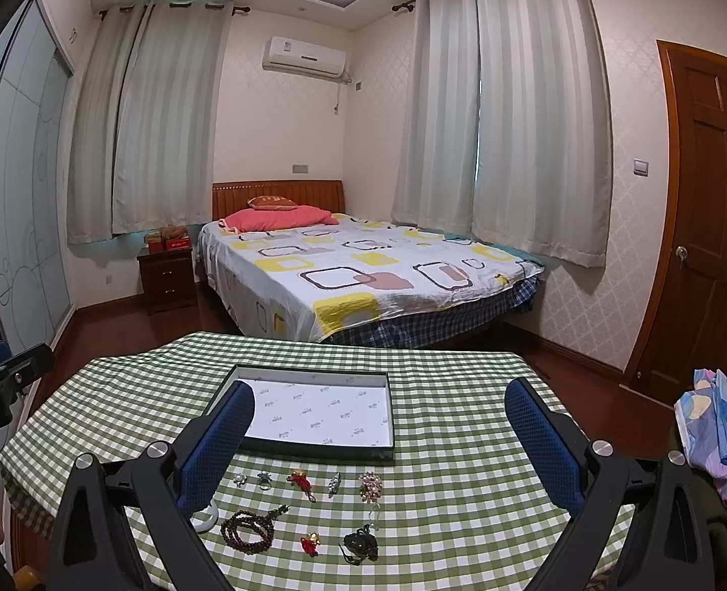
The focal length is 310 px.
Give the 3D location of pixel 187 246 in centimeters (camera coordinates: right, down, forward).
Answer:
(-138.1, -38.3, 210.9)

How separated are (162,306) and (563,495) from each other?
103.30 inches

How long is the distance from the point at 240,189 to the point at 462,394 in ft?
8.57

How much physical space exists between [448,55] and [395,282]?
1.93 metres

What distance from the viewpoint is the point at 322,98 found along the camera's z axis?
2767 mm

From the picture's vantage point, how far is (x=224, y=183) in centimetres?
244.6

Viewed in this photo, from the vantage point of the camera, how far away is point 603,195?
121.1 centimetres

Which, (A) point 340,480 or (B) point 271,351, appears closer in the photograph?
(A) point 340,480

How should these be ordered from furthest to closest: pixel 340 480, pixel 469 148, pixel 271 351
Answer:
pixel 469 148
pixel 271 351
pixel 340 480

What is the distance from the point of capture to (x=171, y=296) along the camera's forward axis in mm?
2119

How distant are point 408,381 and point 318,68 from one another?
3.15 m

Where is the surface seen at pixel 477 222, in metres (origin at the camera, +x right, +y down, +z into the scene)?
(0.760, -0.491, 1.943)

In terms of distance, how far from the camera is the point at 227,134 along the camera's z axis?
7.706 feet

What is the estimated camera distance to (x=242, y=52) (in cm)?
208.3

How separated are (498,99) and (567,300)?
1.34 meters

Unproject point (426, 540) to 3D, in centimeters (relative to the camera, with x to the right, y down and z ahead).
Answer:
(7.5, 31.1, 29.4)

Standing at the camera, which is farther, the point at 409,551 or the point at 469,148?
the point at 469,148

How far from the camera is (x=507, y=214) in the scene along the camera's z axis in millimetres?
1695

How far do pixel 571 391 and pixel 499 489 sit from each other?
4.317ft

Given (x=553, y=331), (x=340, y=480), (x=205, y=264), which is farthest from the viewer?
(x=205, y=264)

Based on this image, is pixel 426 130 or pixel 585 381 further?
pixel 426 130

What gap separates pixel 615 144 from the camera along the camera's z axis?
1095 mm

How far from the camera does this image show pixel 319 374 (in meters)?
0.62
